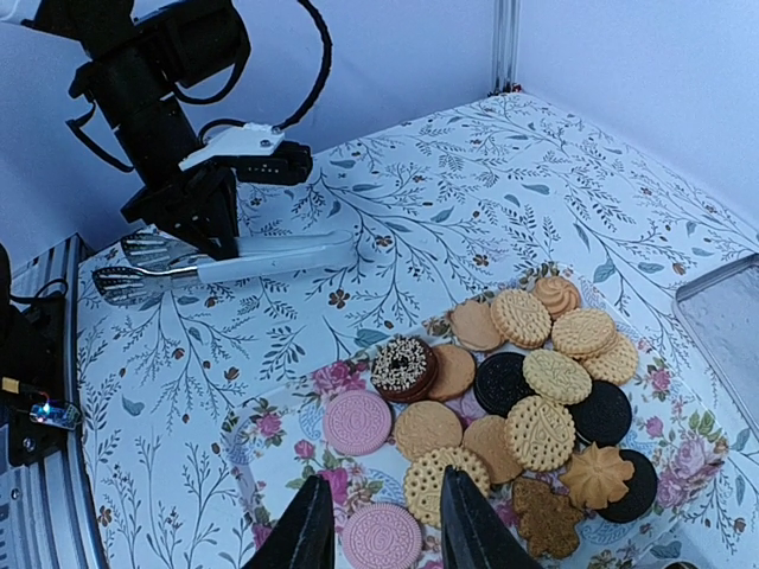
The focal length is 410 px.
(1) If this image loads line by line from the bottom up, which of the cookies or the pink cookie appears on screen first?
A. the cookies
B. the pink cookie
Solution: B
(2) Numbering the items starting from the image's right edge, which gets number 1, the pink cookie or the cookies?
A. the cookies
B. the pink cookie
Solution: A
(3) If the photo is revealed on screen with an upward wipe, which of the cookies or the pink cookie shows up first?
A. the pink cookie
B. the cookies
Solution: A
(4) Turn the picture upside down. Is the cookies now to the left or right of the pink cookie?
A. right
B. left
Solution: B
